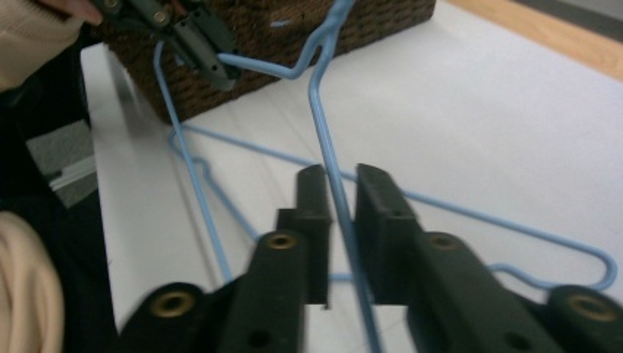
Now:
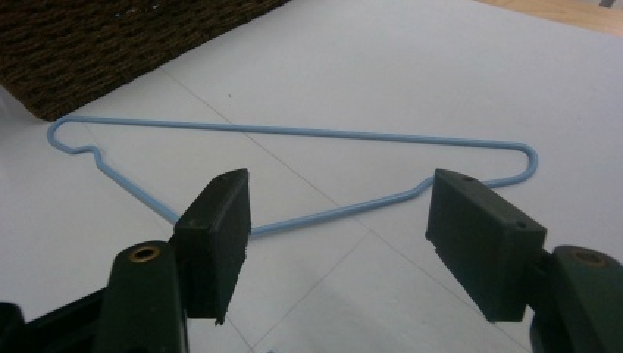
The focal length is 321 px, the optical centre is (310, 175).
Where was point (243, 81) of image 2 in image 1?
[334, 119]
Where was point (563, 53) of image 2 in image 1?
out of view
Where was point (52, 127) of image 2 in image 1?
[171, 132]
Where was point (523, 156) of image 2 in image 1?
[601, 266]
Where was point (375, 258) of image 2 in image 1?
hidden
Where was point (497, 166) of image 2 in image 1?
[568, 268]
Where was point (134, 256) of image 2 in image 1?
on the gripper
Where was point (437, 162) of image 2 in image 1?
[505, 248]
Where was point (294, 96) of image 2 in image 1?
[380, 145]
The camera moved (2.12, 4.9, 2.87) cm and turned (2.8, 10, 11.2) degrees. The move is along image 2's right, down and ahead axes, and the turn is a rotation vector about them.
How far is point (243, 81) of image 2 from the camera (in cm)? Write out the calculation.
In image 1: (334, 119)
Lens distortion: small
With the camera's turn undone = (334, 119) rotated by (-2.8, -10, -11.2) degrees = (268, 137)
Disparity in y = 137 - 81 = 56 px
Pixels from centre = 137 - 175 = -38 px
Depth = (focal length * move down - pixels from centre * move ahead) / disparity = (321 * 4.9 - (-38) * 2.87) / 56 = (1572.9 - (-109.06)) / 56 = 1681.96 / 56 = 30.0 cm
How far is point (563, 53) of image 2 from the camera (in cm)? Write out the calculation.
In image 1: out of view, so can't triangulate
Depth: about 27.9 cm
